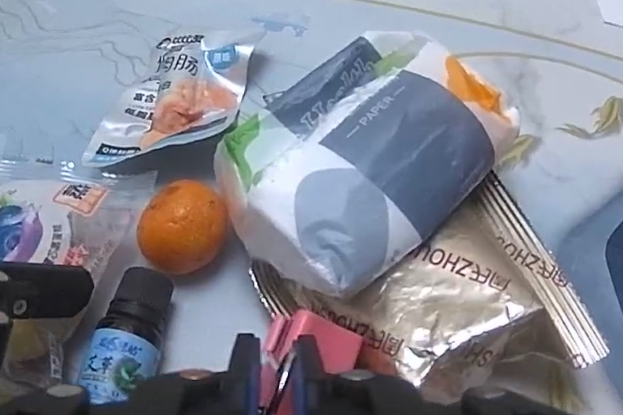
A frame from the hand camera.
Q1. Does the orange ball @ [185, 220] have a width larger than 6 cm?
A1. no

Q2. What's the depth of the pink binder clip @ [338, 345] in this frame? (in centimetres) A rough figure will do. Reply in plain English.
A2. From where the picture was taken, the pink binder clip @ [338, 345] is about 18 cm away.

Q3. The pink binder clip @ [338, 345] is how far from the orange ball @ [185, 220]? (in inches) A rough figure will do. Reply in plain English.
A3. A straight line from the orange ball @ [185, 220] to the pink binder clip @ [338, 345] would be 3 in long.

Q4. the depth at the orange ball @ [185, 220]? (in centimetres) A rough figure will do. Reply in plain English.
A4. The depth of the orange ball @ [185, 220] is 22 cm.

